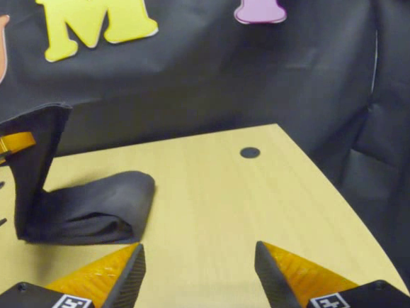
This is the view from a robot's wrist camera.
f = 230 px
Input: Distance between the wooden table at (x=227, y=206) and point (x=114, y=51) please
In centimetres, please.
Output: about 53.6 centimetres
Input: What's the range from the camera to the wooden table at (x=227, y=206), in centimetres?
Output: about 43.8 centimetres
Input: Where along the depth axis is point (x=192, y=173), counting from the camera, in centimetres?
Output: about 54.6 centimetres
Input: Distance between point (x=292, y=257) and point (x=30, y=211) please
In centimetres, please.
Output: about 51.4 centimetres
Input: What's the distance from my viewpoint to point (x=365, y=247), in centimetres?
Output: about 27.3 centimetres
Input: Estimate the camera's range to point (x=306, y=271). In centimetres, please.
Output: about 9.8 centimetres
